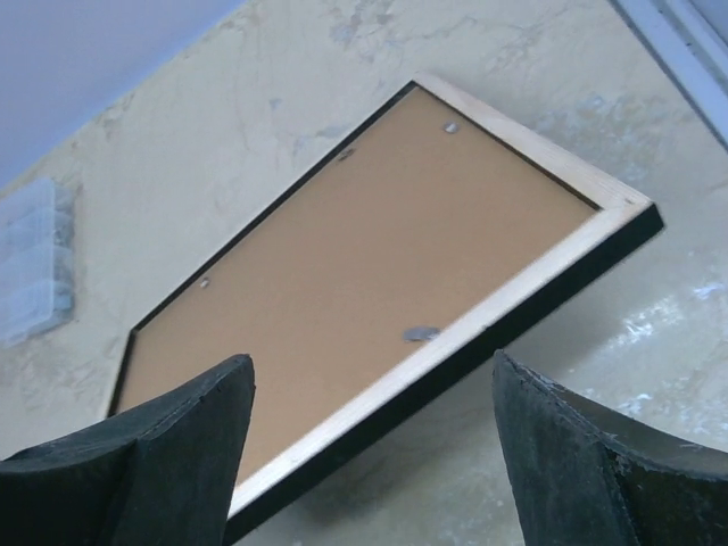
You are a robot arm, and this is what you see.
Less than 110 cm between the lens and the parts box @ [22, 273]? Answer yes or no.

Yes

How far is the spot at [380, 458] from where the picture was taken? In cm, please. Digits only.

42.6

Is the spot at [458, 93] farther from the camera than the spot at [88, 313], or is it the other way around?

spot at [88, 313]

